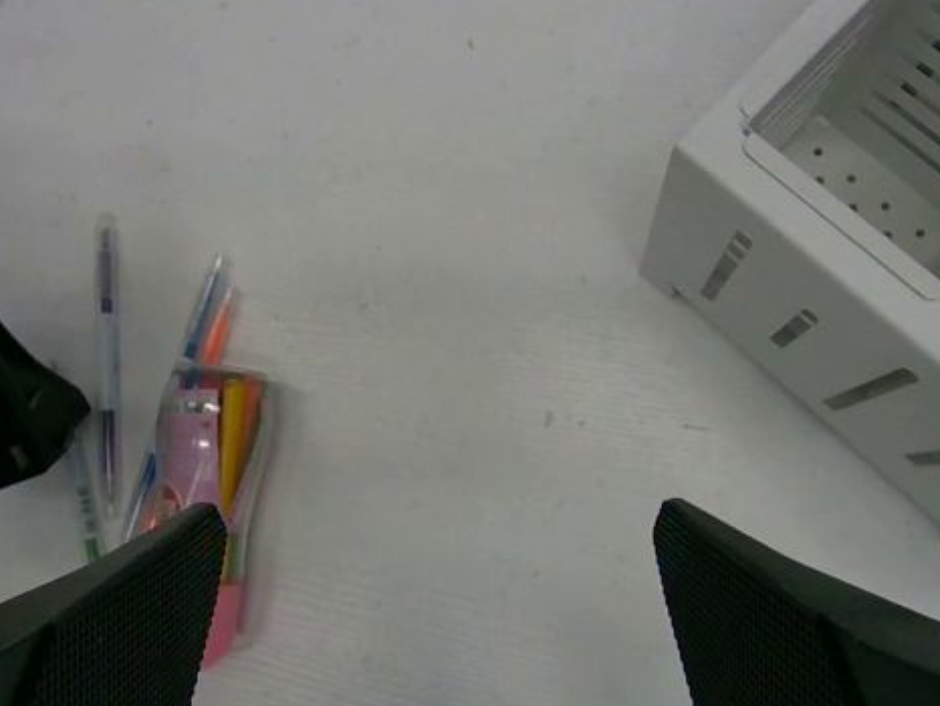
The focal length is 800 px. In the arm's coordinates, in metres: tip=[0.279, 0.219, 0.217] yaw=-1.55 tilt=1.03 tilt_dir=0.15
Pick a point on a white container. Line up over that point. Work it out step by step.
White container: at (928, 85)
Going straight down, the gripper lands at: (536, 513)
Error right in the picture ~ 0.141 m
Error up in the picture ~ 0.142 m
Picture right, in the arm's axes = (cos(yaw), sin(yaw)) = (cos(-1.55), sin(-1.55)) = (0.021, -1.000)
Picture up, in the arm's axes = (-sin(yaw), cos(yaw)) = (1.000, 0.021)
Move = error right * picture right + error up * picture up = 0.141 * (0.021, -1.000) + 0.142 * (1.000, 0.021) = (0.145, -0.138) m
New position = tip + move = (0.279, 0.219) + (0.145, -0.138) = (0.424, 0.081) m
Length of the move = sqrt(0.145**2 + (-0.138)**2) = 0.200 m
Lined up already (within 0.02 m)? 0.200 >= 0.02, so no
